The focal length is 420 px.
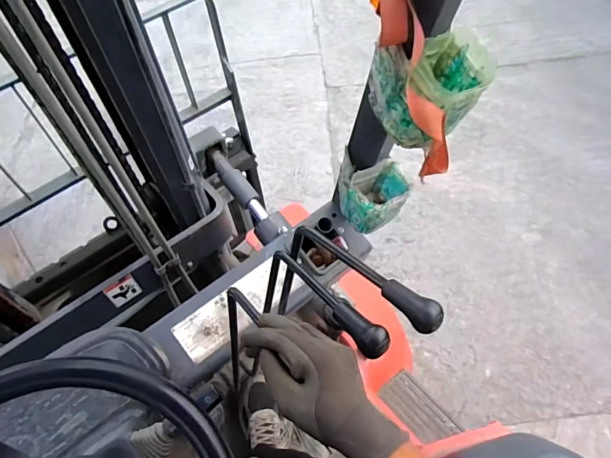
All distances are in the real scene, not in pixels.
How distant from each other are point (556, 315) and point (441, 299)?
20.74 inches

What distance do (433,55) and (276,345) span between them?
36.3 centimetres

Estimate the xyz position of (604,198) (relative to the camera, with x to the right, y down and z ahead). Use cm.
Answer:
(162.0, -16.3, 234.3)

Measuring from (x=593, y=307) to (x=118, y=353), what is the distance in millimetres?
2140

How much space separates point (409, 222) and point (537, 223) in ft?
2.202

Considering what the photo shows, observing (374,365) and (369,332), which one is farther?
(374,365)

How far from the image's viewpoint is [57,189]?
127.4 centimetres

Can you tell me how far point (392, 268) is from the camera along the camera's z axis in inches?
84.08

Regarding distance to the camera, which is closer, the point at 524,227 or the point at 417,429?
the point at 417,429

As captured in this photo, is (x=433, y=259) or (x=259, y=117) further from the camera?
(x=259, y=117)

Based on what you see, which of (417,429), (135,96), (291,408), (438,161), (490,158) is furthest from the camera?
(490,158)

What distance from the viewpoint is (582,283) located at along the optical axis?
2.053m

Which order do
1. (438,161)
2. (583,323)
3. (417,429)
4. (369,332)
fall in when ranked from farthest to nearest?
(583,323) > (417,429) > (438,161) > (369,332)

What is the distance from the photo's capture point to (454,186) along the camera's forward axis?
7.796 ft

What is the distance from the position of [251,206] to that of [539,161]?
208.4cm

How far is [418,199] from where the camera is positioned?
2.346 meters

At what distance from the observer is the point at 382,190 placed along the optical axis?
0.783 meters

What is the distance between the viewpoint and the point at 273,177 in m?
2.484

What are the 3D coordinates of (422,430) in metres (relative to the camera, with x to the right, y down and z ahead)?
(0.339, 0.585, 1.201)

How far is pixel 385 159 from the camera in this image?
70.9cm

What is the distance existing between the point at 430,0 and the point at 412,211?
76.68 inches

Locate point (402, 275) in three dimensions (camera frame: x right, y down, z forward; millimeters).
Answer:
(479, 235, 2088)

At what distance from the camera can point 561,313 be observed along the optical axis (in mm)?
1964
